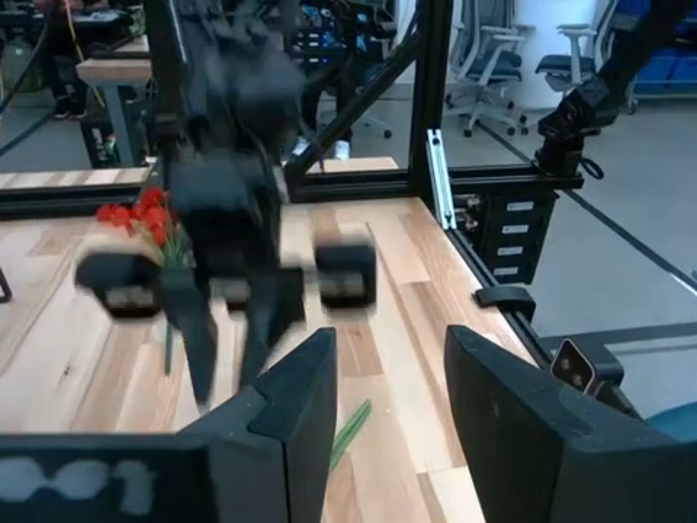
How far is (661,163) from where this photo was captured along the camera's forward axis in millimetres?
3355

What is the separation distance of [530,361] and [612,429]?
40.2 centimetres

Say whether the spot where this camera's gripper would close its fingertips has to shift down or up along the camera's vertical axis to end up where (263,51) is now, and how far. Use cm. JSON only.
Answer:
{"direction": "up", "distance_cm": 15.5}

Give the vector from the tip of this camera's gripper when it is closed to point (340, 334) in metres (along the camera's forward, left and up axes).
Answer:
(0.353, 0.019, -0.052)

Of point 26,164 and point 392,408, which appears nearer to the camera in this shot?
point 392,408

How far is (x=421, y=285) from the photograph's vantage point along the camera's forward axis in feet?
1.760

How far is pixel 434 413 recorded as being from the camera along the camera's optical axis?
380mm

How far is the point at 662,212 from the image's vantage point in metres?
2.672

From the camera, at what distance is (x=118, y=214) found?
640mm

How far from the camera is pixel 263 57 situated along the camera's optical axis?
0.299 meters

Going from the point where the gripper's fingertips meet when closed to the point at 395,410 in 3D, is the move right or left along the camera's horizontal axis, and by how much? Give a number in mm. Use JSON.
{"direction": "right", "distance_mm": 27}

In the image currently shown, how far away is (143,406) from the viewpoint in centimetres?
38.4

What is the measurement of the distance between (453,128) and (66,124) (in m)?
3.072

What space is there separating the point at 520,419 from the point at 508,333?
0.423 meters

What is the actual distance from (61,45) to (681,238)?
4309mm

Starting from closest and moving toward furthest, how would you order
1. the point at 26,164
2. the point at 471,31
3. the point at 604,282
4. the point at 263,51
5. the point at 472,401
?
the point at 472,401 < the point at 263,51 < the point at 604,282 < the point at 26,164 < the point at 471,31

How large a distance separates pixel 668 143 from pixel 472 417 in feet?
14.977

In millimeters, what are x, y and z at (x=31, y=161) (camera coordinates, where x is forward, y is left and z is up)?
(3032, 2050, 642)

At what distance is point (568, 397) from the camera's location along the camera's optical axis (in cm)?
7.0

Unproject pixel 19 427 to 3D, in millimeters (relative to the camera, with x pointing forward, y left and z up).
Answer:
(365, 257, -130)

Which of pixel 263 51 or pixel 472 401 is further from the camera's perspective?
pixel 263 51

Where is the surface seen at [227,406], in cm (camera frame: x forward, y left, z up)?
(6.7, 1.7, -2.1)

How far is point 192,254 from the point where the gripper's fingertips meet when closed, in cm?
22.1

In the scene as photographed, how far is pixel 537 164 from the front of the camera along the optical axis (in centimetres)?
79.4

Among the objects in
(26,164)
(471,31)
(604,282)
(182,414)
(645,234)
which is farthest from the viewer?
(471,31)

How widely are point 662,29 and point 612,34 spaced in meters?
3.741
